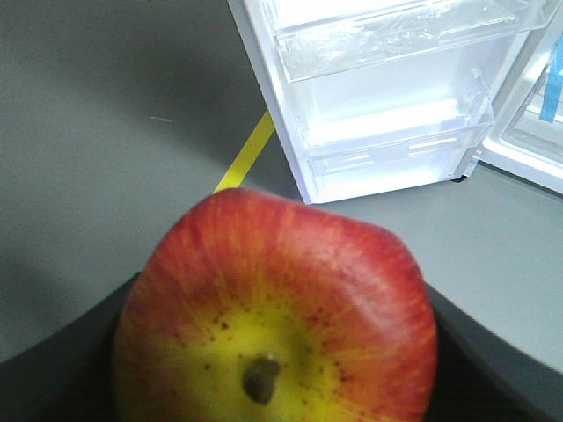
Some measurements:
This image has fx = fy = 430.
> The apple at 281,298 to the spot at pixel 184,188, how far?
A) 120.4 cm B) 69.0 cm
A
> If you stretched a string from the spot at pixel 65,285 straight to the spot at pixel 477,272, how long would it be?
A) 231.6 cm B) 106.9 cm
B
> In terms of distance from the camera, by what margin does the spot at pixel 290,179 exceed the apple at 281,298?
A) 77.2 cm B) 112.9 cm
B
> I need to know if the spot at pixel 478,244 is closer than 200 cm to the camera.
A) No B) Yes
B
